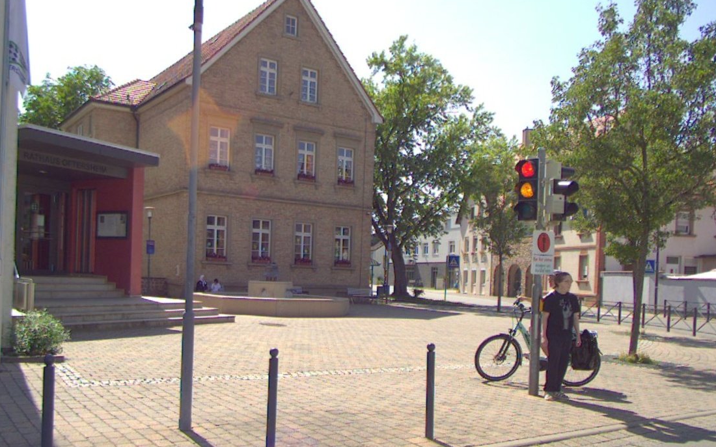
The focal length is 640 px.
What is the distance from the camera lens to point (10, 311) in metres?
9.83

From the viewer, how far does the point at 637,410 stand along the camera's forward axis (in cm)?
800

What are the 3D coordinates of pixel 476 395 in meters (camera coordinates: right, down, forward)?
(1.50, 2.14, 8.37)

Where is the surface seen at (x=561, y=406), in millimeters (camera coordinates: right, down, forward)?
(2438, 2148, 7997)

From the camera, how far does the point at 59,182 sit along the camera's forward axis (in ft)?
58.9

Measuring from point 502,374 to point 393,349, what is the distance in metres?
2.88

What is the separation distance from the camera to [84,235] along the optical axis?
58.5ft

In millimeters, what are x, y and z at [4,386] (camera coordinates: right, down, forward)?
(-4013, 1772, 6740)

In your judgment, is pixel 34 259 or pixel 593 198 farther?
pixel 34 259

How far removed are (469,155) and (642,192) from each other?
2873 cm

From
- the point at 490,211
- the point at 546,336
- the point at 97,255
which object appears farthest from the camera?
the point at 490,211

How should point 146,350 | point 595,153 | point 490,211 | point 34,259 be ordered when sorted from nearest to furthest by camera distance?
point 146,350
point 595,153
point 34,259
point 490,211

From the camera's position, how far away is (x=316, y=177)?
3371 cm

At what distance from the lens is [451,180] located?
141ft

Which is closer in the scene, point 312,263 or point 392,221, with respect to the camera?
point 312,263

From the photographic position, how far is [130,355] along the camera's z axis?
9.56 m

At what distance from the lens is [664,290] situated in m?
39.1

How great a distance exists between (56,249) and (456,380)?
46.3 feet

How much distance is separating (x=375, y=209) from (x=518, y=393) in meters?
36.2

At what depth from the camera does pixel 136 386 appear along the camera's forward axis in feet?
24.4

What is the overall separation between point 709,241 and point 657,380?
4143cm

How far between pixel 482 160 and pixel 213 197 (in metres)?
17.0
